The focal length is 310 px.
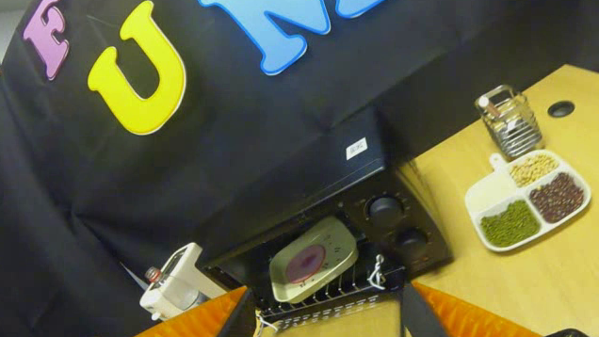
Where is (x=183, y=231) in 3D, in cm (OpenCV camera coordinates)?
(-37.4, 22.6, 89.8)

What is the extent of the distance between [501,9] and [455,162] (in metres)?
0.404

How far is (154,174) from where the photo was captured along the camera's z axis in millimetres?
826

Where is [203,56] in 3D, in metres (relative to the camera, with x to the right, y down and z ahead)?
(-0.232, -0.301, 0.650)

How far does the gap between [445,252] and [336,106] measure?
42.5 cm

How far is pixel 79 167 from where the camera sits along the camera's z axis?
87.0 cm

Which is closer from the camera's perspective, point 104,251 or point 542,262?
point 542,262

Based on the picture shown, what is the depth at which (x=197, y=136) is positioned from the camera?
0.747 meters

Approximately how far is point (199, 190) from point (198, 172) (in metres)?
0.063

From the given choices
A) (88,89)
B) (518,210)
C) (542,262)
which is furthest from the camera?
(88,89)

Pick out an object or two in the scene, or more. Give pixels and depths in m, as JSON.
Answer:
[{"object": "plate", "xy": [313, 270], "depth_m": 0.418}]

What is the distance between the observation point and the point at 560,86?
1.509ft

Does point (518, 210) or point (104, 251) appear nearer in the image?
point (518, 210)

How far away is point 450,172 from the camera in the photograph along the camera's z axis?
53.0 cm

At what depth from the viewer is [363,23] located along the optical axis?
1.805 ft

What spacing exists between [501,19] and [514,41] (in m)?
0.064

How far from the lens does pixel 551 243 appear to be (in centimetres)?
25.5

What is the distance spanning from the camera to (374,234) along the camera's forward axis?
0.352m
